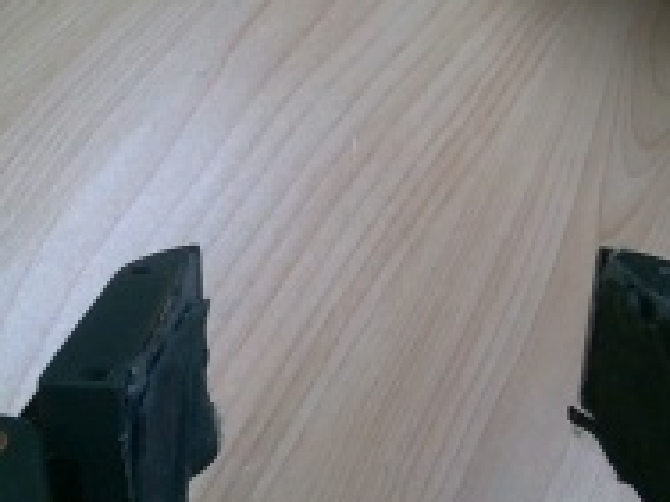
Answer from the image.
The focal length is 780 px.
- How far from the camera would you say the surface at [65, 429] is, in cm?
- Approx. 7.0 cm.
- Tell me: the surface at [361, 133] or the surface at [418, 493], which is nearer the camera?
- The surface at [418, 493].
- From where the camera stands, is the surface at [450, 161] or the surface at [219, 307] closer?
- The surface at [219, 307].
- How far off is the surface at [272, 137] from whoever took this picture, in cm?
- Approx. 22.1 cm.
